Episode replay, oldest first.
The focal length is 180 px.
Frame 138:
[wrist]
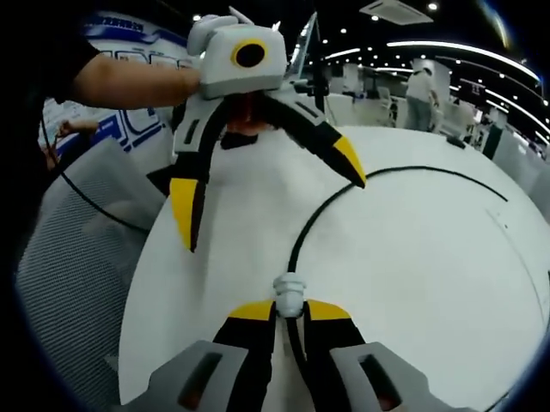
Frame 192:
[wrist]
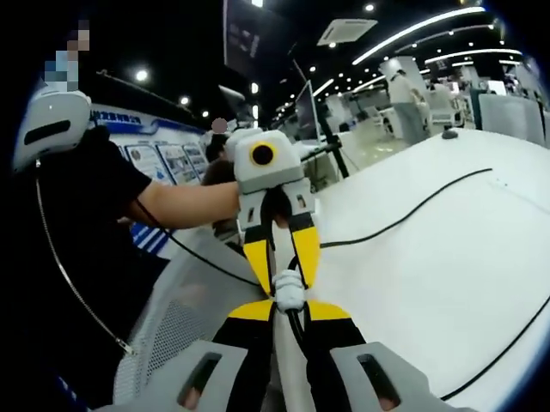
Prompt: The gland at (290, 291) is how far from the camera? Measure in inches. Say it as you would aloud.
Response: Four inches.

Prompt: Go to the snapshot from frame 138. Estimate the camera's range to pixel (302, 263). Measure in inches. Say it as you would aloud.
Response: Six inches.

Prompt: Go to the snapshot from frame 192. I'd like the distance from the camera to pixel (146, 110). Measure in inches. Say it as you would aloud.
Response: Eighty-one inches.

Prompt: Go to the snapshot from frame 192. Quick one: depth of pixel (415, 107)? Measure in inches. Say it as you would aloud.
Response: Eighty-seven inches.

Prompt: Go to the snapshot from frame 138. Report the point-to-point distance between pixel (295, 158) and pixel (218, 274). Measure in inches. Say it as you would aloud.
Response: Ten inches.

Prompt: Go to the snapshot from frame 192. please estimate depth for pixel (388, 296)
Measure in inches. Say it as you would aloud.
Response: Eight inches.

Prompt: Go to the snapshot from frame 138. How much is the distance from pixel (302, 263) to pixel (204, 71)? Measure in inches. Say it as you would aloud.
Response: Seven inches.

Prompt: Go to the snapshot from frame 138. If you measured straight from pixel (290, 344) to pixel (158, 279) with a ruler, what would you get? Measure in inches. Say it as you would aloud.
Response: Six inches.

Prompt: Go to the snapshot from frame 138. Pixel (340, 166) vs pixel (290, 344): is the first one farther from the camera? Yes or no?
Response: Yes.

